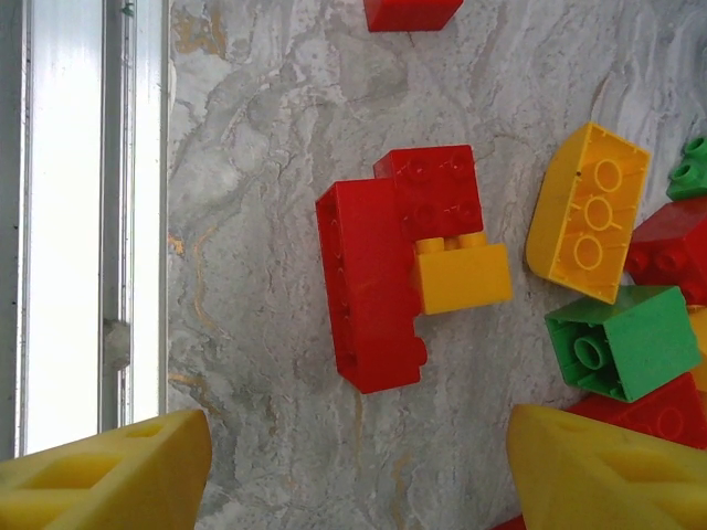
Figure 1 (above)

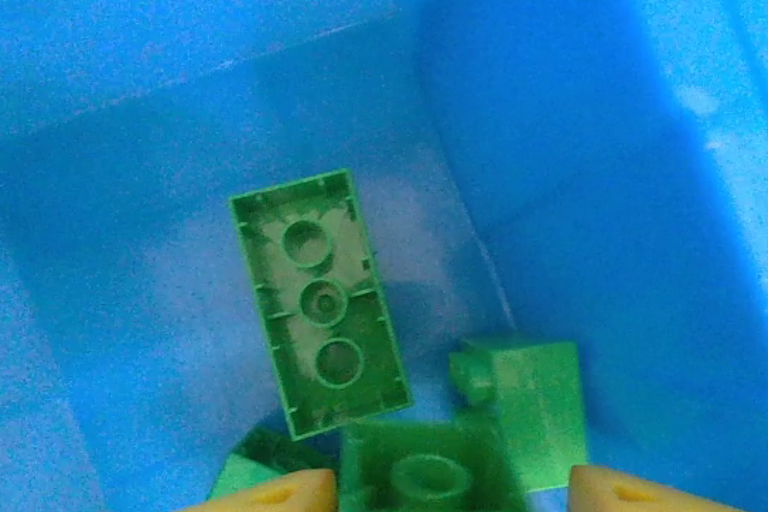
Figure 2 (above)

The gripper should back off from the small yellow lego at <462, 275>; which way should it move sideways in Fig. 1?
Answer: Left.
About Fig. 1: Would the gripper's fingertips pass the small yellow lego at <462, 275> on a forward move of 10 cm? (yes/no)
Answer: Yes.
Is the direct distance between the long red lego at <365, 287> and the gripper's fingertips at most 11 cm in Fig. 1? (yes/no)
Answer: Yes.
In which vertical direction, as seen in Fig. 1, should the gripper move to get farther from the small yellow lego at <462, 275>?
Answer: Down.
